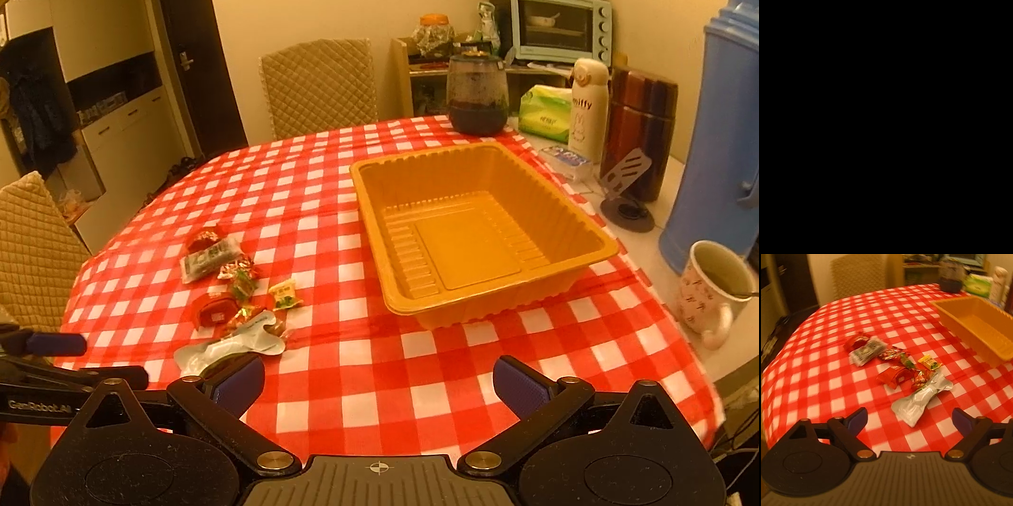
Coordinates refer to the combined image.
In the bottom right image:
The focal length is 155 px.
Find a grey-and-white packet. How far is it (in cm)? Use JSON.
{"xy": [868, 351], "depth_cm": 32.7}
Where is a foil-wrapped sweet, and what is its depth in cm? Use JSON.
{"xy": [893, 354], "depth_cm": 33.1}
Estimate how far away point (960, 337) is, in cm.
38.4
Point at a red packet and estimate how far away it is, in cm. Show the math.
Position in the image: (893, 376)
Edge pixels: (882, 383), (907, 368)
Apparent size = √((907 - 882)² + (383 - 368)²) = 29 px
Real size ≈ 5.5 cm
Depth = focal length × real size / apparent size = 155 × 5.5 / 29 = 29.4 cm
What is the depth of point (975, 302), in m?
0.467
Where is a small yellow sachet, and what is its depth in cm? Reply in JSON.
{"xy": [930, 362], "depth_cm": 31.8}
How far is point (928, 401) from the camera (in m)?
0.245
